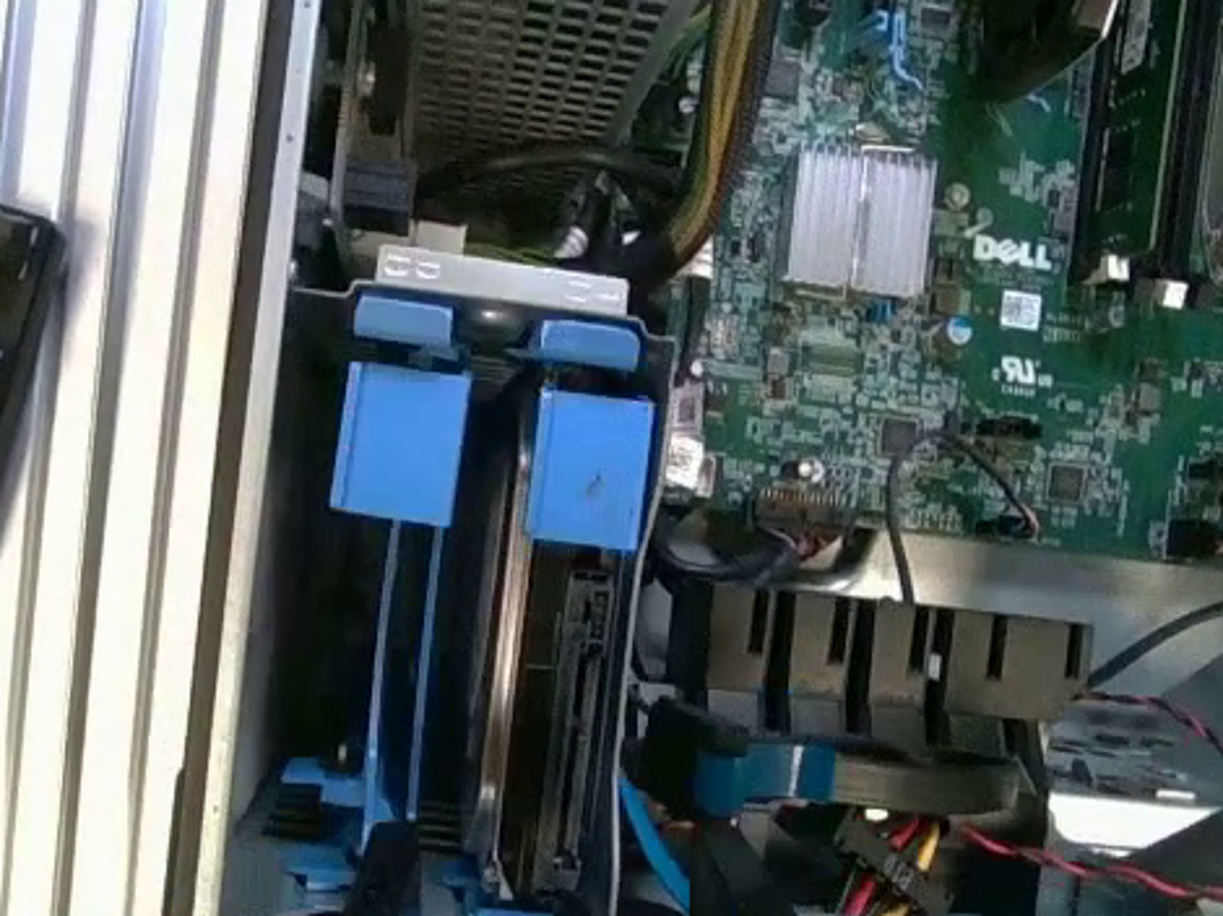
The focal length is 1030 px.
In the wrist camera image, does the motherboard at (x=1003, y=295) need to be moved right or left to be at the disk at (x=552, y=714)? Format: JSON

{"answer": "left"}

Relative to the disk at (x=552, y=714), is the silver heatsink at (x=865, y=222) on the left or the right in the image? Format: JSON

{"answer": "right"}

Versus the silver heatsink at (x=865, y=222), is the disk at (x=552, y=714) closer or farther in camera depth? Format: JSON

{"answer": "closer"}

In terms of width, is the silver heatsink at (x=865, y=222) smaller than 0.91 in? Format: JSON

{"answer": false}

